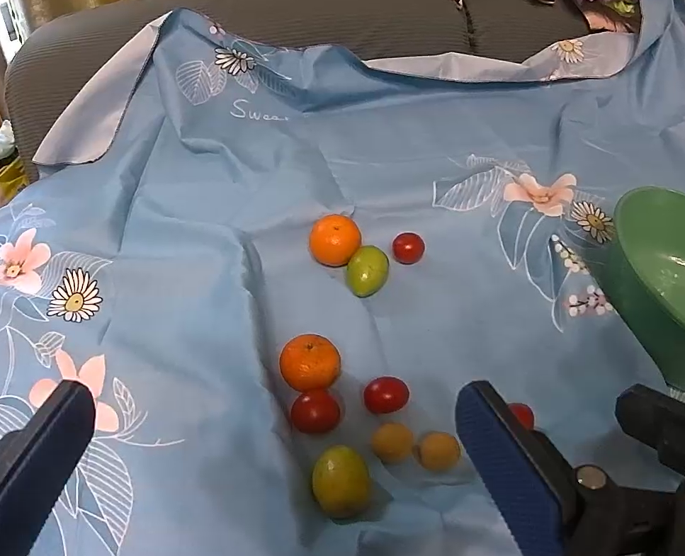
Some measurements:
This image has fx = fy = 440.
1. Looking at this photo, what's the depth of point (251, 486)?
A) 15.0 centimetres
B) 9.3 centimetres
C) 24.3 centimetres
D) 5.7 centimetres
C
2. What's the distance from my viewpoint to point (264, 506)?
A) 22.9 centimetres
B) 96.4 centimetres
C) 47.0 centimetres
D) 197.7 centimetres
A
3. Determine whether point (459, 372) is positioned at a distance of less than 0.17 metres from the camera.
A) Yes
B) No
B
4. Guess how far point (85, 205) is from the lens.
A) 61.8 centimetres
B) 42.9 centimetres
B
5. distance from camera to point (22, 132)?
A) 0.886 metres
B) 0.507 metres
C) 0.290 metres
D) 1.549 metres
B
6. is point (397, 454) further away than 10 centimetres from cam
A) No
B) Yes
B
